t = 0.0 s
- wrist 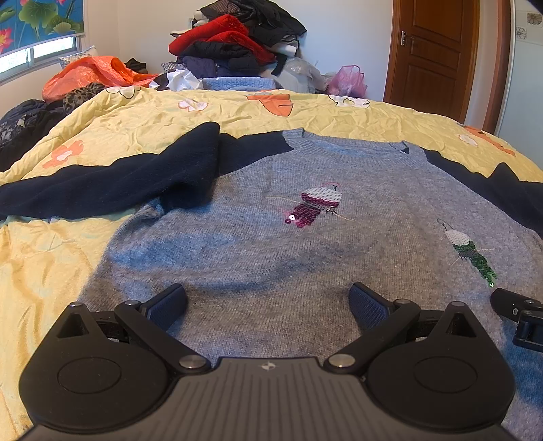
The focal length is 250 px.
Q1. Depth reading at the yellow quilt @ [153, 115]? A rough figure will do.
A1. 40cm

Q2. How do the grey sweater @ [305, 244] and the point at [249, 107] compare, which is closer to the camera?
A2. the grey sweater @ [305, 244]

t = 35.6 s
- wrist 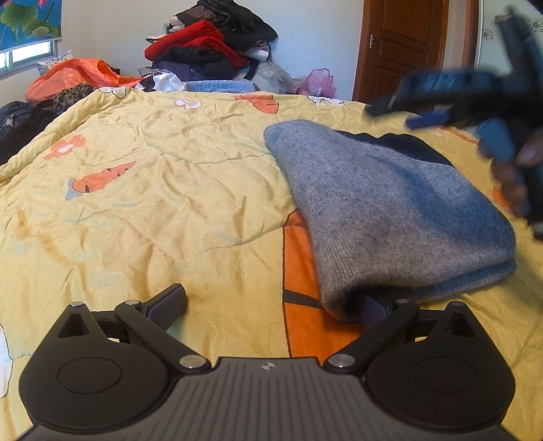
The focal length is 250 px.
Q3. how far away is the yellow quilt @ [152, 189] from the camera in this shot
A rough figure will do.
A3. 23cm

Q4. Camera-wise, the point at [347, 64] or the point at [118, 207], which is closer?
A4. the point at [118, 207]

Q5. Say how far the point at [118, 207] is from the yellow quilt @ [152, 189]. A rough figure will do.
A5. 4cm

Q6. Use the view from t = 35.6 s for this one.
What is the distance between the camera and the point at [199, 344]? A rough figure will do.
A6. 12cm

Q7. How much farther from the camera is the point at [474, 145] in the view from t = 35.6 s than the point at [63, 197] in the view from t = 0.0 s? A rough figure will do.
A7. 31cm

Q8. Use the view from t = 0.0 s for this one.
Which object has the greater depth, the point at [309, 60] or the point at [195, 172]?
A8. the point at [309, 60]

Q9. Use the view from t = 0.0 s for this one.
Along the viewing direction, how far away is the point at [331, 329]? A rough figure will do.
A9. 12cm

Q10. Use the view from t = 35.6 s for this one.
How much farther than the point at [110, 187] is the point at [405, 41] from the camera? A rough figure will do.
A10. 139cm

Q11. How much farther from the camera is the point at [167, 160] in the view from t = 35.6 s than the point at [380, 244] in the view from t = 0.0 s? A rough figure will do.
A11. 10cm

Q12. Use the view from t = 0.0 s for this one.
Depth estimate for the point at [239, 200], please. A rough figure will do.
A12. 21cm

